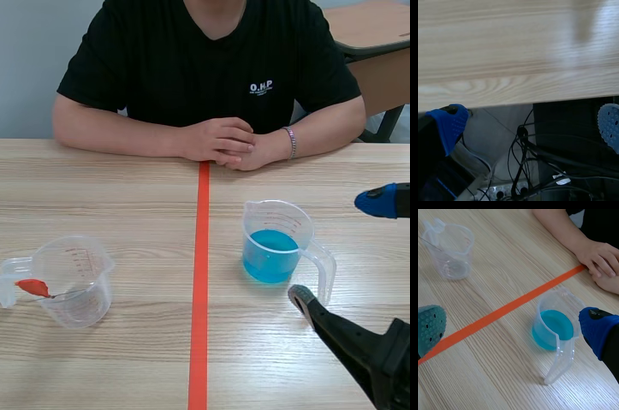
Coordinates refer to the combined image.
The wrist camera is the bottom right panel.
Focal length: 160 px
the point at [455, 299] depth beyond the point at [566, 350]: 4 inches
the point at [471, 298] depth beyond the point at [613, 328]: 11 inches
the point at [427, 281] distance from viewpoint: 14 inches
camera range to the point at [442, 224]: 13 inches
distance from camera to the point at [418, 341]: 4 inches
